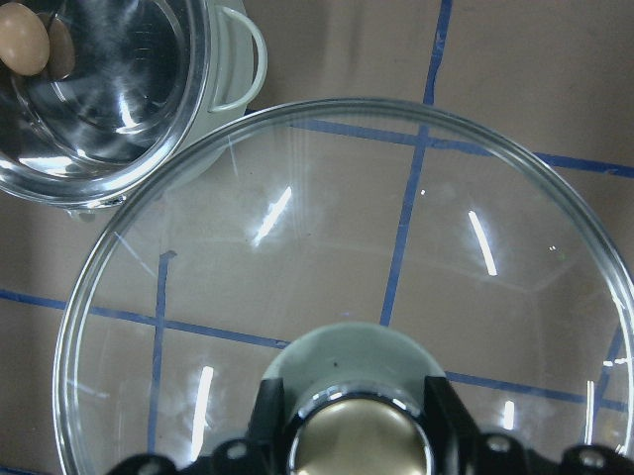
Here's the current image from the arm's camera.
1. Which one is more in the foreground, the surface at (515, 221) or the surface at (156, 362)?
Pretty sure it's the surface at (515, 221).
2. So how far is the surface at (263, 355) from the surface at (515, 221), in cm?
I get 29.3 cm.
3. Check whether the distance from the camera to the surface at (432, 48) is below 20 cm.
no
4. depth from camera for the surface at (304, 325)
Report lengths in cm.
About 49.4 cm.
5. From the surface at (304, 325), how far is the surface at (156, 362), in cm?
Looks like 15.6 cm.
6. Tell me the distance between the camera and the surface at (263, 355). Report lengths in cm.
It's roughly 50.1 cm from the lens.
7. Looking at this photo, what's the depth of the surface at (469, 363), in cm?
That's 48.0 cm.
